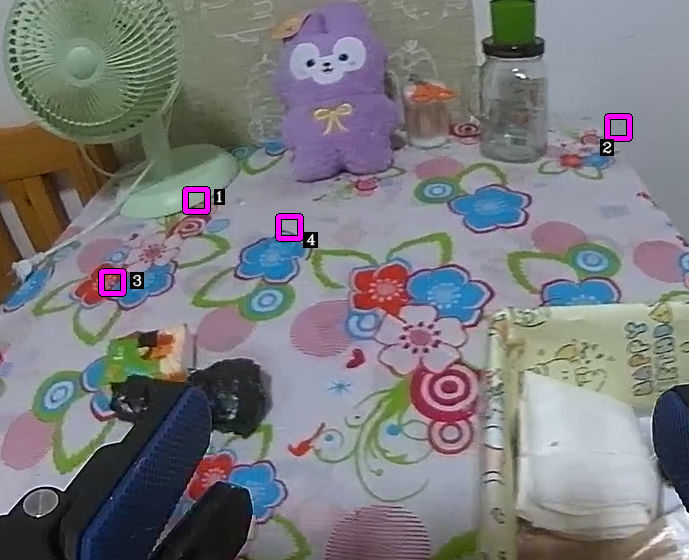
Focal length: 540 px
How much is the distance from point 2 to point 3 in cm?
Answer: 69.8cm
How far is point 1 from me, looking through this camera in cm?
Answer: 63.3cm
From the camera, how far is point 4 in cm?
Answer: 55.0cm
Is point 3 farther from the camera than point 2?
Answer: nope
